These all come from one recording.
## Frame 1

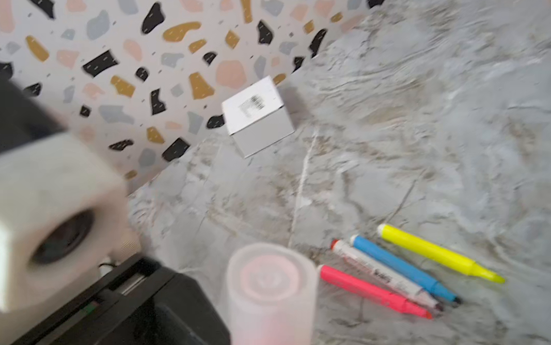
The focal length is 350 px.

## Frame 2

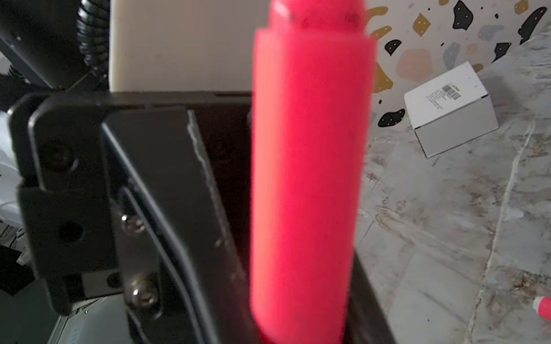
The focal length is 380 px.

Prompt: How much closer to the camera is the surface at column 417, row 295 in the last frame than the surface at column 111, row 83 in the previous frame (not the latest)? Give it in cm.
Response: 22.2

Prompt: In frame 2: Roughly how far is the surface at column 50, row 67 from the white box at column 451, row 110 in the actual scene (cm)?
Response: 43.6

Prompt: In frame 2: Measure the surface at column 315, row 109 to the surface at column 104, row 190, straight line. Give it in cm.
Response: 7.8

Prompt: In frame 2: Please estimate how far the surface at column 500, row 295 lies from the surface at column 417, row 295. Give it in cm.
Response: 7.7

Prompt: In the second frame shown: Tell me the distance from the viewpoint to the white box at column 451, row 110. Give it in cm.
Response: 47.2

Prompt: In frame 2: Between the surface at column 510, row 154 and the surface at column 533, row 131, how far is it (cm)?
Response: 3.8

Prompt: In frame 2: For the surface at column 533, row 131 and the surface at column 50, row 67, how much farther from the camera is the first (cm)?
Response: 27.1

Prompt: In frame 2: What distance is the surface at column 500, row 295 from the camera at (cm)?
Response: 33.1

